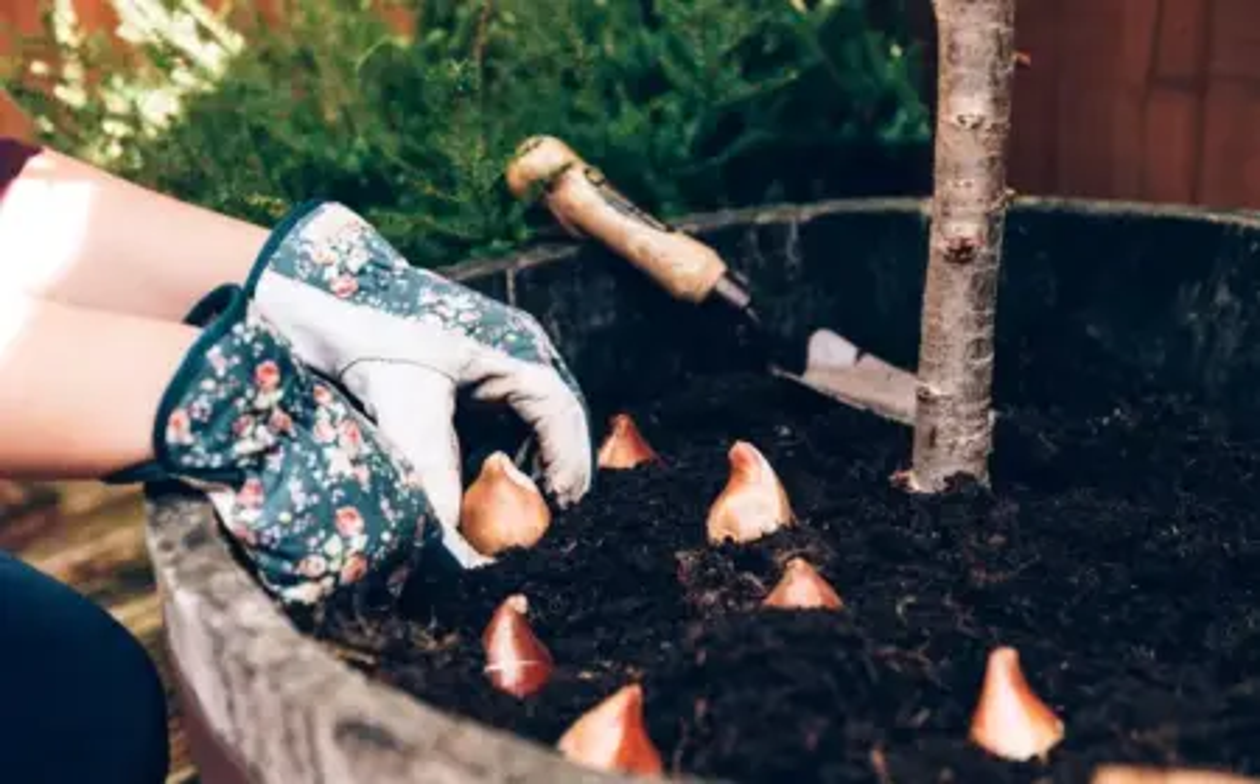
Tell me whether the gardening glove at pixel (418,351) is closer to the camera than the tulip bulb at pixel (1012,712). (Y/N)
N
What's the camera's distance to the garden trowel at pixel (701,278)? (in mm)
The depth is 1121 mm.
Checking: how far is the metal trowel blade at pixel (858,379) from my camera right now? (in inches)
Depth: 45.2 in.
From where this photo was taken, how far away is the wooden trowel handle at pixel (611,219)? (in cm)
I'd say 113.0 cm.
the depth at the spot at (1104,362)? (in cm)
I'd say 112.4 cm.
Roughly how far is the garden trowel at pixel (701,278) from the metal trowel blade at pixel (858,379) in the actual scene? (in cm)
About 10.3 cm.
